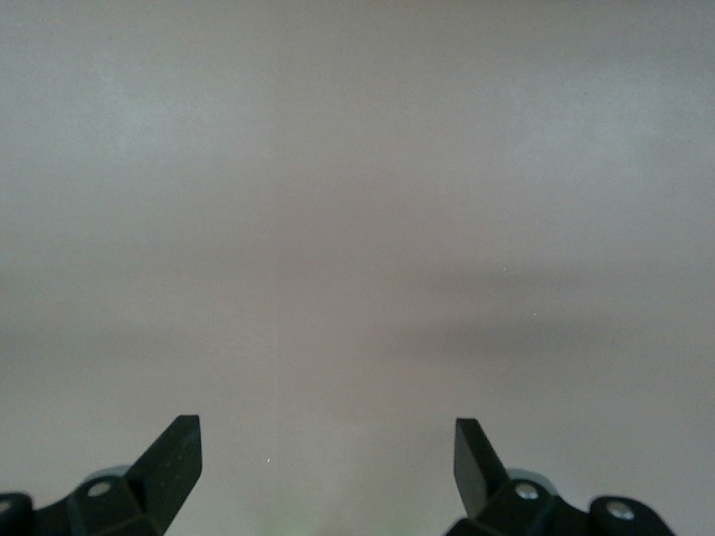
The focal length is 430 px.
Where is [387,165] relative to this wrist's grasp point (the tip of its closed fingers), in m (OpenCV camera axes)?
(0.044, -0.190, 0.377)

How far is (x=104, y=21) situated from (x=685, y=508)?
1048 mm

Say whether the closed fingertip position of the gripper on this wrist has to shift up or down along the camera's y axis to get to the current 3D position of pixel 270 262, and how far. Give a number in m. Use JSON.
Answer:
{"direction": "up", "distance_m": 0.068}

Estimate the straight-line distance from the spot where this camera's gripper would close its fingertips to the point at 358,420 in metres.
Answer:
0.474

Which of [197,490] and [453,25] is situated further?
[197,490]

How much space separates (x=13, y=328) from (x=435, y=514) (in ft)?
2.107

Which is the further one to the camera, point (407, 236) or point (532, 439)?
point (532, 439)

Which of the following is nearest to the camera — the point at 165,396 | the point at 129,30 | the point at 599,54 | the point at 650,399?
the point at 129,30

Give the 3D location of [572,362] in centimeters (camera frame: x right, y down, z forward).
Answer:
(30.2, 13.2, 61.1)

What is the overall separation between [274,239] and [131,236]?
0.179 m

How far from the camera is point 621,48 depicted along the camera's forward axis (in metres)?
0.527

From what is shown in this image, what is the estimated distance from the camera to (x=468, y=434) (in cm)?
13.3

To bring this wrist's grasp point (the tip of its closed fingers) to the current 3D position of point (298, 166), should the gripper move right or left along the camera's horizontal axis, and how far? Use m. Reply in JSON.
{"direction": "left", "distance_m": 0.065}

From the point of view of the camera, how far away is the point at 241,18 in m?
0.496

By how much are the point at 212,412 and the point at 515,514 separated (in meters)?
0.573

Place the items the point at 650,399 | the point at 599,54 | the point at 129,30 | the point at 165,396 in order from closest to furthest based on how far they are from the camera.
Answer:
the point at 129,30
the point at 599,54
the point at 165,396
the point at 650,399

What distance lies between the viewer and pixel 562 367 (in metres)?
0.612

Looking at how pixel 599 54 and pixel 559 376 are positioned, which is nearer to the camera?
pixel 599 54

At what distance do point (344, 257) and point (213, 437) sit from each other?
0.315 meters

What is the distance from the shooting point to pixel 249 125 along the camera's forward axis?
1.709ft

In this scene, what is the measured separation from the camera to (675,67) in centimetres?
53.5

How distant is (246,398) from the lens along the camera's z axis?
595mm

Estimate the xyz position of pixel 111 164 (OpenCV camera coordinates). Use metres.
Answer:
(-0.303, -0.128, 0.521)

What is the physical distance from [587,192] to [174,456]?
581 mm

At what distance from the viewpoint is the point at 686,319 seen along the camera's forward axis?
1.994 feet

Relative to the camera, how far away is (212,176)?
20.91 inches

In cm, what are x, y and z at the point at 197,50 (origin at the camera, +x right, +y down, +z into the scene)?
(-19.0, -25.6, 50.0)
